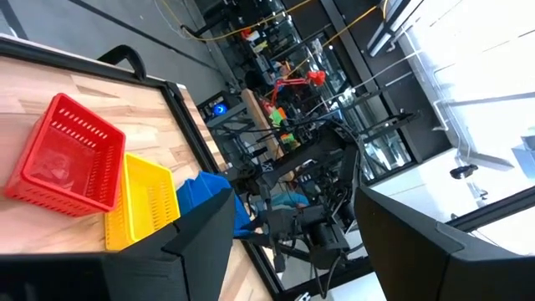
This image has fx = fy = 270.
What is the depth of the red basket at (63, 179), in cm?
39.1
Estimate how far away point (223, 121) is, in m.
2.359
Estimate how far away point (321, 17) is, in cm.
416.1
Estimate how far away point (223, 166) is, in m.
0.919
